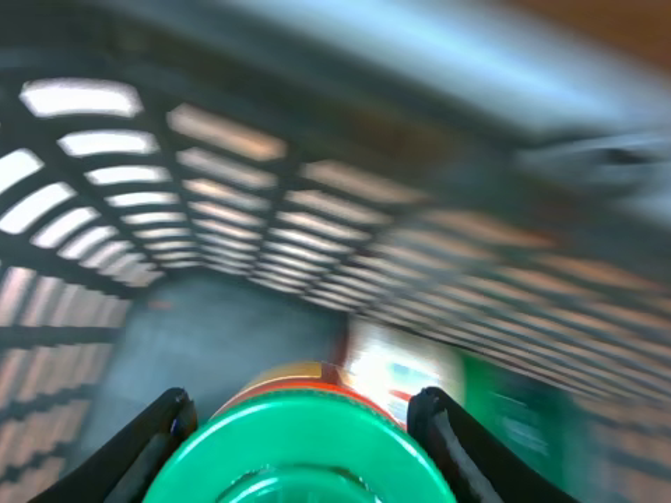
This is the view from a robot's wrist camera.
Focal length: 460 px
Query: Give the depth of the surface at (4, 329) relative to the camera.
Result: The depth is 162 millimeters.
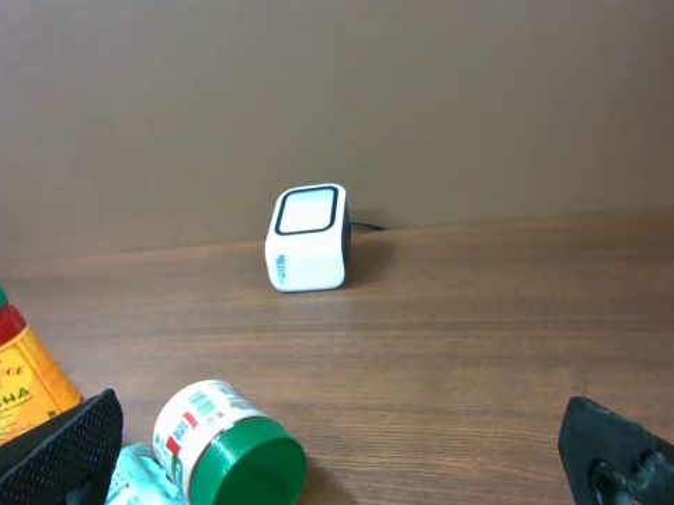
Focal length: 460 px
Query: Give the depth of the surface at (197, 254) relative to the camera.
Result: The depth is 683 millimeters.
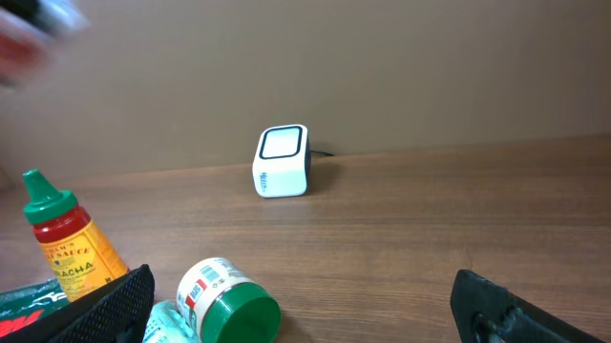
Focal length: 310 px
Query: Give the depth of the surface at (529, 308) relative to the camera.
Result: The depth is 68 millimeters.
